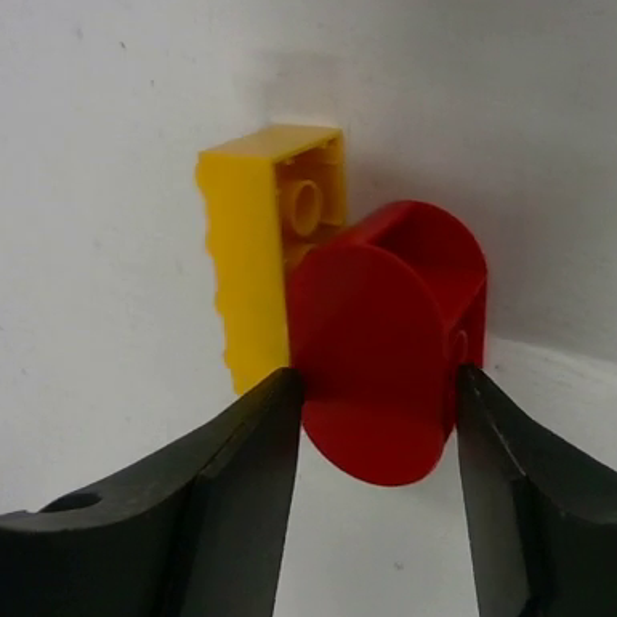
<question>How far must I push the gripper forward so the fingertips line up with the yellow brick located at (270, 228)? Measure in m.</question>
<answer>0.017 meters.</answer>
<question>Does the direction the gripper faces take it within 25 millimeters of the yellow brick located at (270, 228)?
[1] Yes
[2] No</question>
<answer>2</answer>
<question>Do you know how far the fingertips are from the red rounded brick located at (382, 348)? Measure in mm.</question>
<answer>14 millimeters.</answer>
